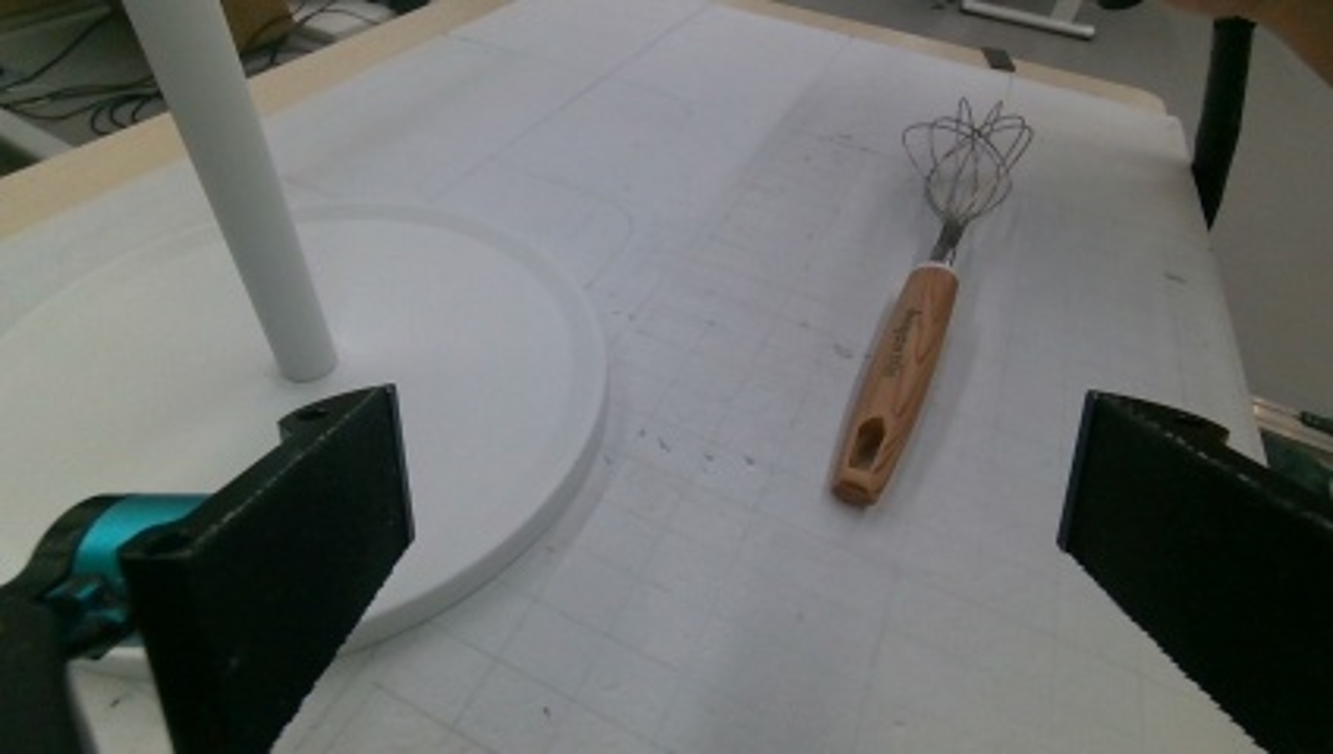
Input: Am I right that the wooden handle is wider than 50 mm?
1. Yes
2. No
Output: 2. No
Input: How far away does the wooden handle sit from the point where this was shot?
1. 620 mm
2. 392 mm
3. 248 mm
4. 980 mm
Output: 3. 248 mm
